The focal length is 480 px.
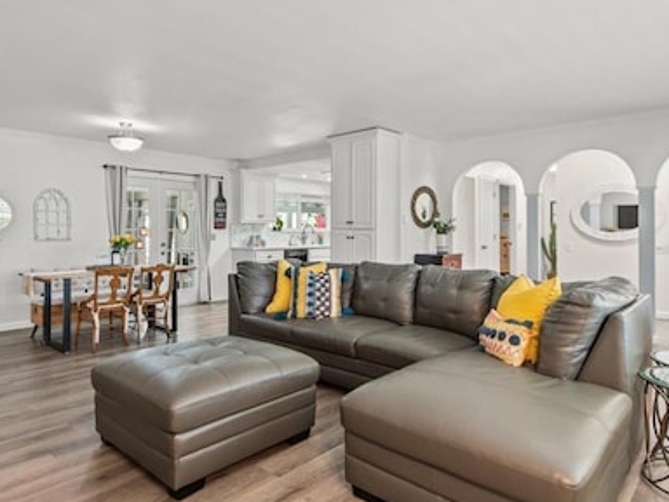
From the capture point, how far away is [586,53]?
11.3 ft

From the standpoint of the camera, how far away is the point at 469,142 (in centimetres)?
663

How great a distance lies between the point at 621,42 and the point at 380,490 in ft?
10.5

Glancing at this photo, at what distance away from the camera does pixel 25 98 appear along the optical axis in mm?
4454

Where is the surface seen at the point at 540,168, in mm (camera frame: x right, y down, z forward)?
(2545, -1027, 5962)

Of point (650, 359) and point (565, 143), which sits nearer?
point (650, 359)

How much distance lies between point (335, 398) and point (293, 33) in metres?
2.49

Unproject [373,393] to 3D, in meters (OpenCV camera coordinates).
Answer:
(0.17, 0.63, 2.17)

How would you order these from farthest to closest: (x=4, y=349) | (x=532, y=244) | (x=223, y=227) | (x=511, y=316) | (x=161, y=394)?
1. (x=223, y=227)
2. (x=532, y=244)
3. (x=4, y=349)
4. (x=511, y=316)
5. (x=161, y=394)

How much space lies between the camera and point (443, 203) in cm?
695

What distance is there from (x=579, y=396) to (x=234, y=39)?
2.83 m

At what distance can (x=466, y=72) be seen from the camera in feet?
12.6

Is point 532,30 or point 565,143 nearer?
point 532,30

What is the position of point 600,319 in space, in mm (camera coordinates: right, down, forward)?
(1270, 325, 2340)

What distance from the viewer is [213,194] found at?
8.20m

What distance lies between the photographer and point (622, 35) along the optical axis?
3.13 meters

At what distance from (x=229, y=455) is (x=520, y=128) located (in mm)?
5156

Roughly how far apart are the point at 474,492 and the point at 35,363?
13.8 ft

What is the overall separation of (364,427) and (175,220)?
21.3 ft

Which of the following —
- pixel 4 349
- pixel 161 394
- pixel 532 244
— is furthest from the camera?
pixel 532 244

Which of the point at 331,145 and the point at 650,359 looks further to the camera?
the point at 331,145

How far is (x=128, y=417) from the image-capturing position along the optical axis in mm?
2449

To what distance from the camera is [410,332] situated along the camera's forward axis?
11.5 feet
